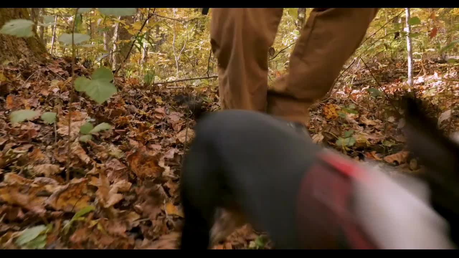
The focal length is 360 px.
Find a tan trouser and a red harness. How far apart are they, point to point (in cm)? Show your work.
Tan trouser: at (305, 58), depth ≈ 122.3 cm
Red harness: at (330, 205), depth ≈ 68.1 cm
Gap in the image plane ≈ 38.7 cm
Depth gap = 122.3 − 68.1 = 54.2 cm
Straight-line distance = √(gap in the image plane² + depth gap²) = √(38.7² + 54.2²) = 66.6 cm
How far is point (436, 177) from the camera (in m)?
0.69
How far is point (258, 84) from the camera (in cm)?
126.8
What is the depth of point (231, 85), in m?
1.23
